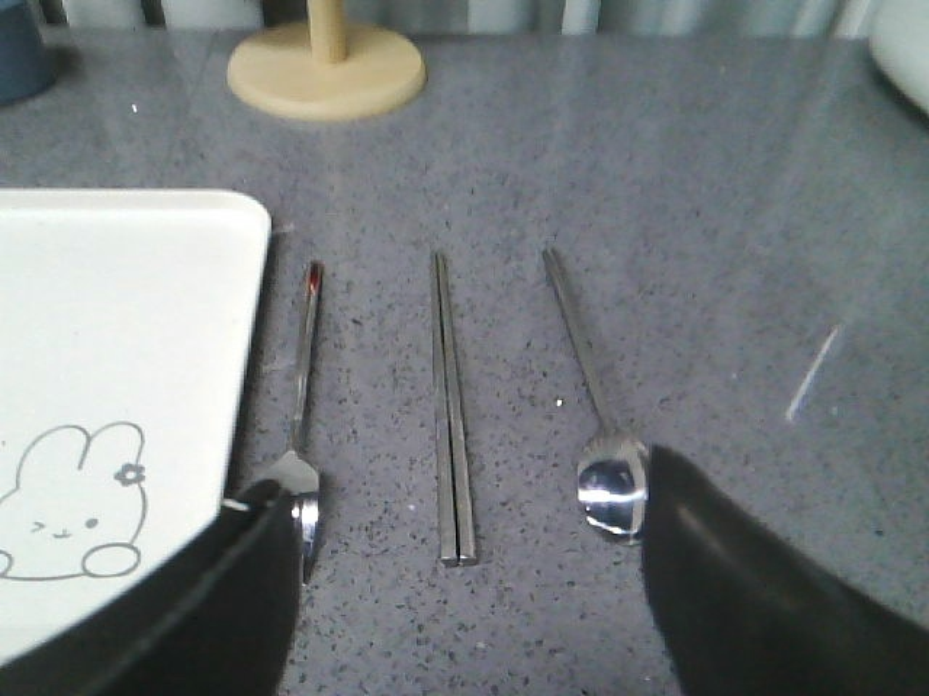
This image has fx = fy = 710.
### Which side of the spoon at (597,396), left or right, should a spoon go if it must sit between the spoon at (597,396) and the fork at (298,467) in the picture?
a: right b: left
b

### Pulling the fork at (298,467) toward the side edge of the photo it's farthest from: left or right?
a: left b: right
b

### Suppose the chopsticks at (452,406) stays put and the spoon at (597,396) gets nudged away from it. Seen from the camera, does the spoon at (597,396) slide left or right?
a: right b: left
a

